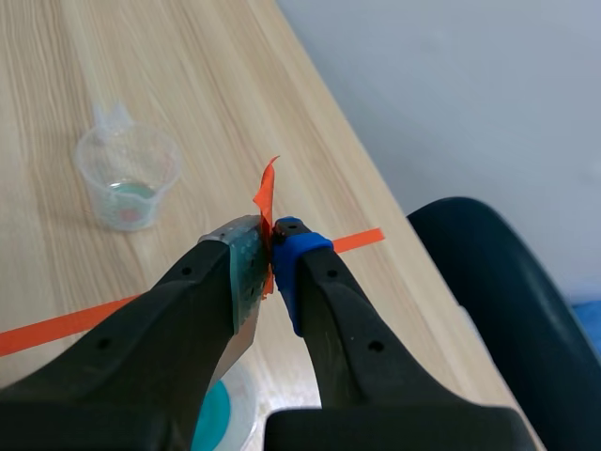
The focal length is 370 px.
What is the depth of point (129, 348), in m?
0.062
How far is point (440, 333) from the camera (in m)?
0.497
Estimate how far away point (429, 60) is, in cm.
87.5
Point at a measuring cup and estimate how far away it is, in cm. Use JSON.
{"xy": [128, 163], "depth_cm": 43.8}
